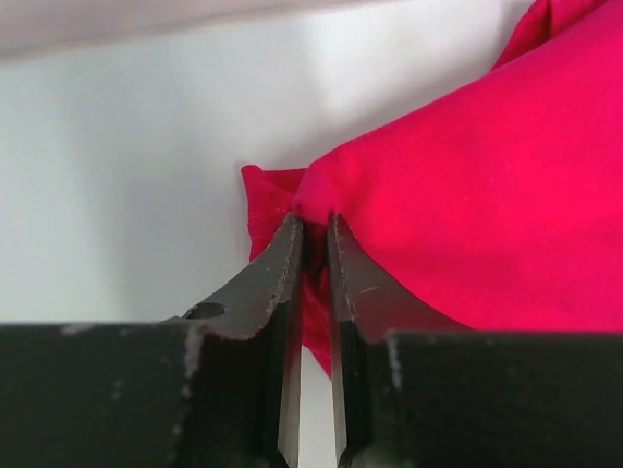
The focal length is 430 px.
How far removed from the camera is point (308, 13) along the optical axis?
0.596 feet

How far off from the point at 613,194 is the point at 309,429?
16.0 centimetres

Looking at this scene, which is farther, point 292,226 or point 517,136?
point 517,136

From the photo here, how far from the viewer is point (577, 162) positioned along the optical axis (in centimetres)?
17.6

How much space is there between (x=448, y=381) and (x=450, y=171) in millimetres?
148

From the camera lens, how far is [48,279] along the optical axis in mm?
144

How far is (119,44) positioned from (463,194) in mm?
143

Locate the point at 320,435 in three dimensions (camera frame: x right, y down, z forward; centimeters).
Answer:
(0.4, 7.8, 16.4)

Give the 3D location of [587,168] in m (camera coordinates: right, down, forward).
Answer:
(0.116, -0.028, 0.177)

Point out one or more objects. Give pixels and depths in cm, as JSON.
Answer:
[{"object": "red t-shirt", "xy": [505, 171], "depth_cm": 17.1}]

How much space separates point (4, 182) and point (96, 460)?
0.498 feet

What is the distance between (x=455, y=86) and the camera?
0.20 m

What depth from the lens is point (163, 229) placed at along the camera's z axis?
15.7 centimetres

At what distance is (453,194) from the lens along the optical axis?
0.17m

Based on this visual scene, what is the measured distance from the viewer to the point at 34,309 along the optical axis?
0.464 ft

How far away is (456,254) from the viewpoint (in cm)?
16.8

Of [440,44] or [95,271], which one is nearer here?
[95,271]
